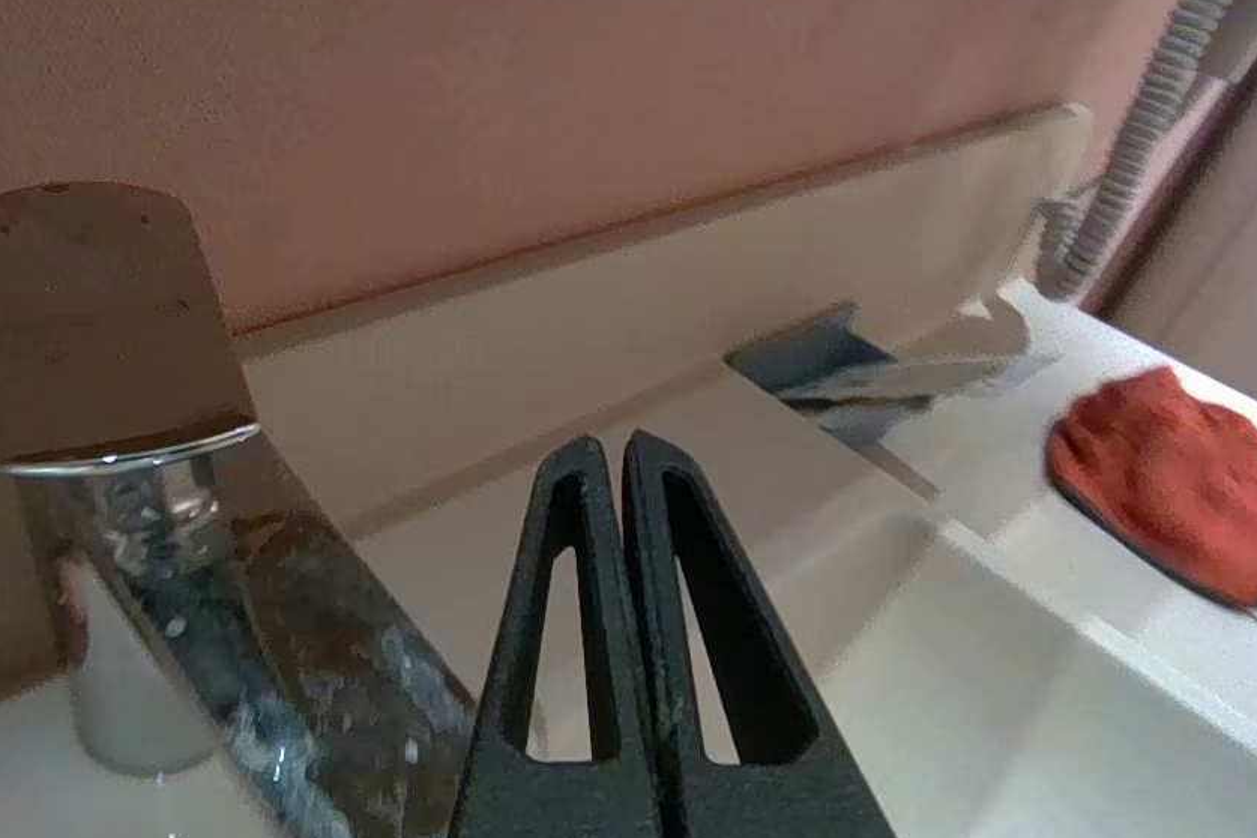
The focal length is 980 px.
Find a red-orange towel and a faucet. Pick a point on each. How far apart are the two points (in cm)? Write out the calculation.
Red-orange towel: pixel (1163, 461), depth ≈ 48.4 cm
Faucet: pixel (248, 652), depth ≈ 16.6 cm
Offset across the image ≈ 37.0 cm
Depth offset = 48.4 − 16.6 = 31.8 cm
Total distance = √(offset across the image² + depth offset²) = √(37.0² + 31.8²) = 48.8 cm
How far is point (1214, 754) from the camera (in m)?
0.35
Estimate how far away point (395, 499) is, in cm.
37.4
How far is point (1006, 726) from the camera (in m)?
0.38
